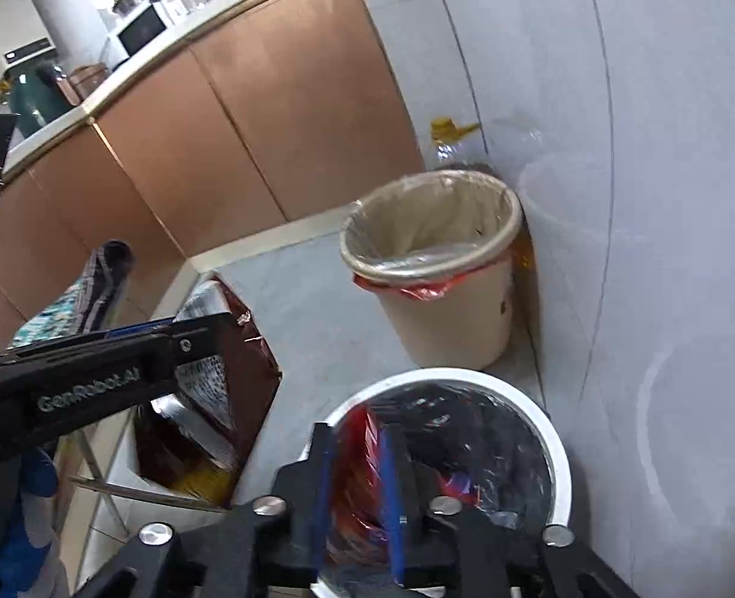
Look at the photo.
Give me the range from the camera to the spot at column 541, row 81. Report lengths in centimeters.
roughly 23.2 cm

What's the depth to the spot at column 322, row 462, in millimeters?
roughly 93 mm

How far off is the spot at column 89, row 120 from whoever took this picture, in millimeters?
roughly 840 mm

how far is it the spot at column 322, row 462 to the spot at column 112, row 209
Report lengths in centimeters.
roughly 120.9 cm

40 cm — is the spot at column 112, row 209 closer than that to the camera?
no

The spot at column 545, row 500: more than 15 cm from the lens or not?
yes

